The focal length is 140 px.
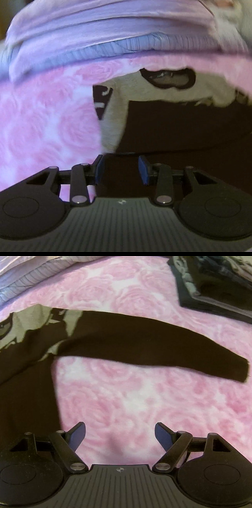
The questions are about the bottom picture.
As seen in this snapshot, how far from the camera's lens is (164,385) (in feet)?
0.72

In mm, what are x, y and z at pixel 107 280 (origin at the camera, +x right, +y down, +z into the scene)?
(-45, -273, 298)

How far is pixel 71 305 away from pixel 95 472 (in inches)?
13.42

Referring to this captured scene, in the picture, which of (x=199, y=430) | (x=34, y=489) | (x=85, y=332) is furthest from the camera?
(x=85, y=332)

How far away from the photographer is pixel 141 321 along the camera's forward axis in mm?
254

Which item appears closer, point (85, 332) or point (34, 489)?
point (34, 489)

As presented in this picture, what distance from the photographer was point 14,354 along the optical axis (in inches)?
9.77

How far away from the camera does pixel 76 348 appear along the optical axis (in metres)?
0.24

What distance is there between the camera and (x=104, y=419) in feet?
0.69

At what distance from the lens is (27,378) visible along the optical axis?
231mm

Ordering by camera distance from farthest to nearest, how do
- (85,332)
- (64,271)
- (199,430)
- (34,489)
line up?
1. (64,271)
2. (85,332)
3. (199,430)
4. (34,489)

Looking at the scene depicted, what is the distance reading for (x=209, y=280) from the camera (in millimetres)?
182

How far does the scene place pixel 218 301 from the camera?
0.22 metres

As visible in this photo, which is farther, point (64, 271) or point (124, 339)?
point (64, 271)

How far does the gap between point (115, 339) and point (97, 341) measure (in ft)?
0.11

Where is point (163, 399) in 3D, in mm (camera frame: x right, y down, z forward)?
(59, 27, 214)

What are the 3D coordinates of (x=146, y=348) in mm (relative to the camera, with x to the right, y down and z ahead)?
(37, -57, 236)

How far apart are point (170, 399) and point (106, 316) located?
199 millimetres

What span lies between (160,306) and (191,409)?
0.715 feet

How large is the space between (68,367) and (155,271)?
36.0 cm

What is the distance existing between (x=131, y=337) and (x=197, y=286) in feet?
0.61

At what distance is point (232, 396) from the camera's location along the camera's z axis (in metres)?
0.21
